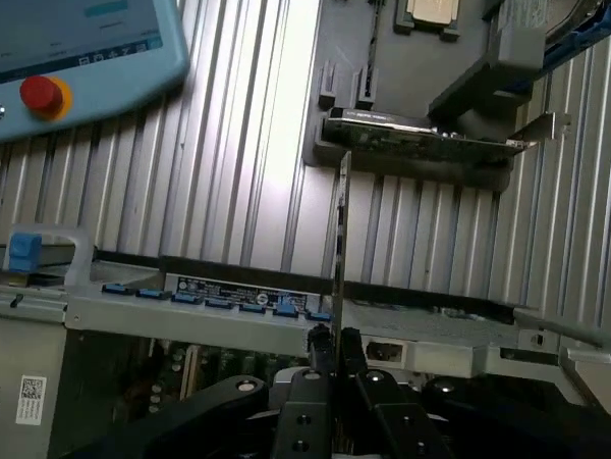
**Is point (16,97) nearer to the point the photo was taken from than point (379,360)?**
no

**Which is the closer of the two, point (149,57) or point (509,42)?**
point (509,42)

**Range to point (578,56) in centimeters?**
41.3

**Give me the depth of the ribbed table near (267,131). I need it in centimeters.**
38.8

**How far is point (149,57) from the ribbed table near (267,131) in centimeters?**
12.1

